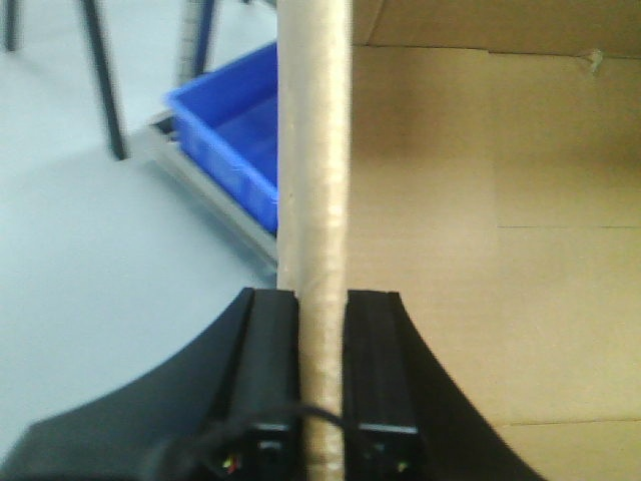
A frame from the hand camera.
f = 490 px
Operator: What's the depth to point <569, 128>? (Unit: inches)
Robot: Point <569, 128> sits about 13.9in away.
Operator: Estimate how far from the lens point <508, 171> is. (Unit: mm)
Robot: About 339mm.
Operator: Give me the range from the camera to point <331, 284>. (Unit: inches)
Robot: It's roughly 4.1in from the lens.
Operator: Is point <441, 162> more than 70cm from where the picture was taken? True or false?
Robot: False
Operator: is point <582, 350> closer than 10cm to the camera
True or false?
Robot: False
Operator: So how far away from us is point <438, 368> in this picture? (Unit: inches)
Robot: Looks like 3.5in.
